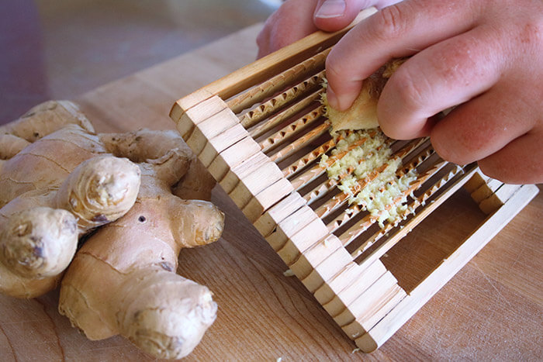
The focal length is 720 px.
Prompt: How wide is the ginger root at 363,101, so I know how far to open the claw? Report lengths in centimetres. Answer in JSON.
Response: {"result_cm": 2.7}

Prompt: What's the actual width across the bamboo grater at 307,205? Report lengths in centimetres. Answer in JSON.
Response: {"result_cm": 10.6}

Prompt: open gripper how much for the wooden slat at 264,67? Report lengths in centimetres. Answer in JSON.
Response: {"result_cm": 0.9}

